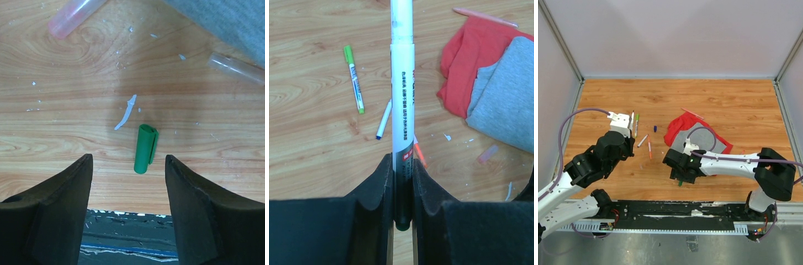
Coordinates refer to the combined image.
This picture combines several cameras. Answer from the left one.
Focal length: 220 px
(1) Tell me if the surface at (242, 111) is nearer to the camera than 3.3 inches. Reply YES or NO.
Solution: NO
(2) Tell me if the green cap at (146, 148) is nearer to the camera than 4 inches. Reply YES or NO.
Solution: NO
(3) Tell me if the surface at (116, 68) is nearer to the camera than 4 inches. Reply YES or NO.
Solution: NO
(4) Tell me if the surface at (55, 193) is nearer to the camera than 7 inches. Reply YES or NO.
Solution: YES
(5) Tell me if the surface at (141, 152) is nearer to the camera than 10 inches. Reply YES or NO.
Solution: YES
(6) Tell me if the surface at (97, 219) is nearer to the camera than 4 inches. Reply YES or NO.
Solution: NO
